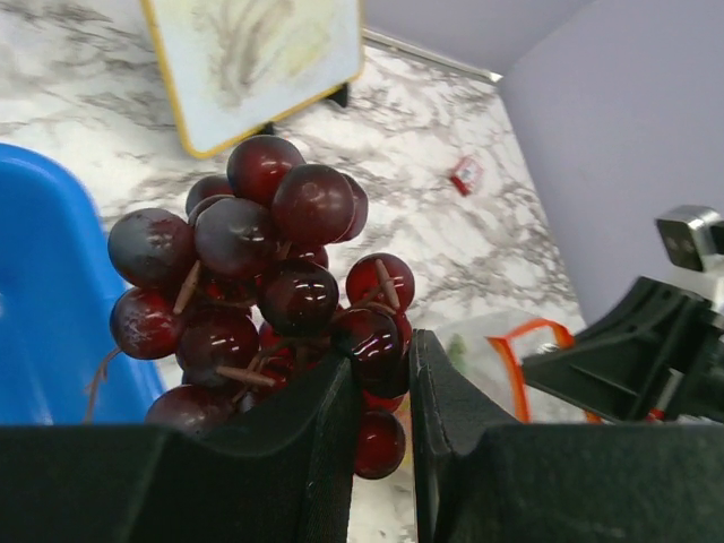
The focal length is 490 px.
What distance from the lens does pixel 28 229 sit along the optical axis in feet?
1.026

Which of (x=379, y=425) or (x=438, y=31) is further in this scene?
(x=438, y=31)

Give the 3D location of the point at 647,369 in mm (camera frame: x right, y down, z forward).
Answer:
(191, 65, 308)

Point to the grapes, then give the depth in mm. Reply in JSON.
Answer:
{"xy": [267, 260], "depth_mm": 126}

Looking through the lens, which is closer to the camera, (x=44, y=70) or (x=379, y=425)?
(x=379, y=425)

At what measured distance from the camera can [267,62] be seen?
0.502 meters

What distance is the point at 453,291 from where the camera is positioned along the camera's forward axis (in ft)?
2.118

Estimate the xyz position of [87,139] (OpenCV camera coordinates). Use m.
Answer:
(-0.232, -0.112, 0.441)

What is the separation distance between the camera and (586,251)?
33.21 inches

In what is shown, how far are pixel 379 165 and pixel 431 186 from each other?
9.1 cm

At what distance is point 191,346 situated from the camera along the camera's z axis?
13.1 cm

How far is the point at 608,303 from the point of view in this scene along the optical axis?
32.17 inches

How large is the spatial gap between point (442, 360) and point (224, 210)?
6.3cm

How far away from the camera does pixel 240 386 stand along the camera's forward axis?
0.132m

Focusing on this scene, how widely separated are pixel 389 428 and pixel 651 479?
10.1 cm

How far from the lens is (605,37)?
0.793m

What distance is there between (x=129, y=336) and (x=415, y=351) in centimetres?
7.5

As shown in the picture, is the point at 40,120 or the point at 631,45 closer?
the point at 40,120
